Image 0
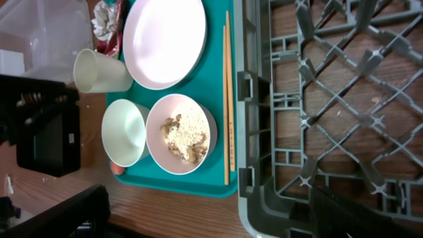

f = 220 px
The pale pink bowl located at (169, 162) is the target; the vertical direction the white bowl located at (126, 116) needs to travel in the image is down.
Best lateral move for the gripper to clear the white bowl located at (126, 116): right.
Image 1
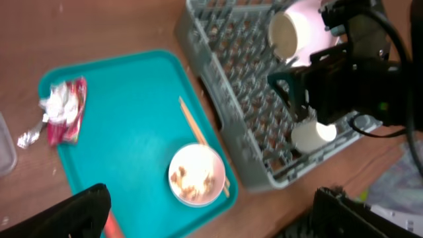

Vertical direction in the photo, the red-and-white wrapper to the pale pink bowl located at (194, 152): down.
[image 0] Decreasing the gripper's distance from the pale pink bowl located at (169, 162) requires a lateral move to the left.
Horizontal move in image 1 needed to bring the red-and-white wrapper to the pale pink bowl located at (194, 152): right.
